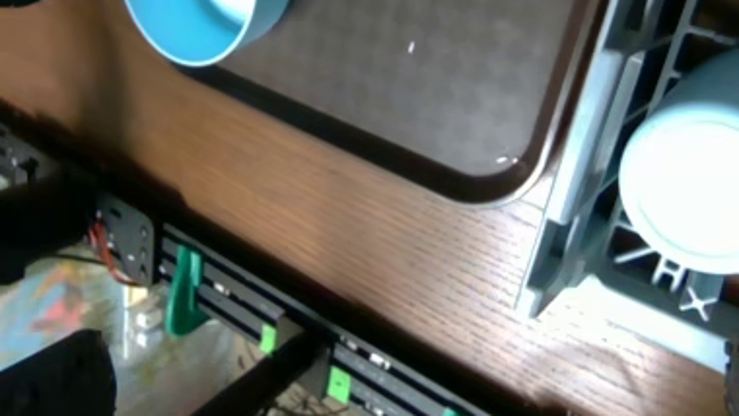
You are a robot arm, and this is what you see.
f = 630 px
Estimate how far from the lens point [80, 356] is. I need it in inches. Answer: Approx. 3.8 in.
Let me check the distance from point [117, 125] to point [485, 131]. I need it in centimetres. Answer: Approx. 33.3 cm.
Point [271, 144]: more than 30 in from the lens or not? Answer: No.
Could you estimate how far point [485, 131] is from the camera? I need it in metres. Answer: Approx. 0.338 m.
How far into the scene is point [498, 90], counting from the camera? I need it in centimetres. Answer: Approx. 32.6 cm.
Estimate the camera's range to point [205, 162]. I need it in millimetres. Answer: Approx. 483 mm.
